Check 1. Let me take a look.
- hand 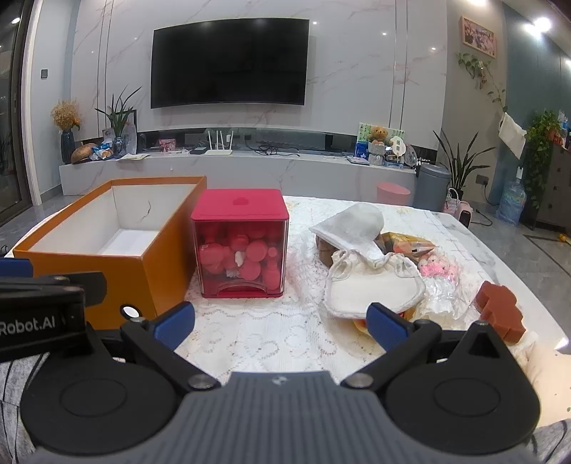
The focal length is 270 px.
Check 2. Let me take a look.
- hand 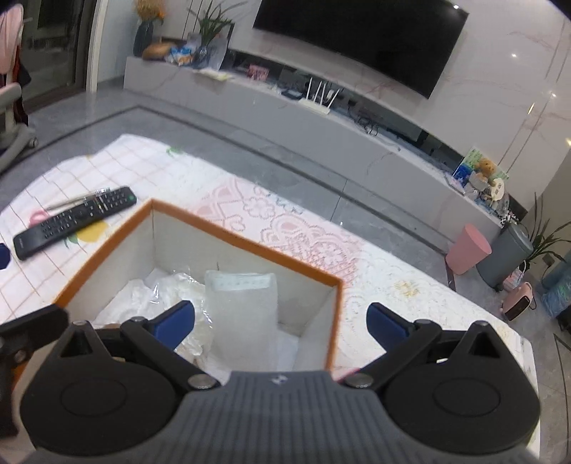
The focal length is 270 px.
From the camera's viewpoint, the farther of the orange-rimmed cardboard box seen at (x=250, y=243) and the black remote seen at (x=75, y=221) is the black remote.
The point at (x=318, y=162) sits 159.2 cm from the camera.
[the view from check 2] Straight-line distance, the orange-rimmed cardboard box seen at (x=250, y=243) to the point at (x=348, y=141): 138.1 cm.
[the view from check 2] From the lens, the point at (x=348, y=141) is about 144.5 cm away.
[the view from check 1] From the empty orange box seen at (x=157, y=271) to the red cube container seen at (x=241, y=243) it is 11.0 cm.
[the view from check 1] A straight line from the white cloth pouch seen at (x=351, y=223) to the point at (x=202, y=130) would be 183.5 cm long.
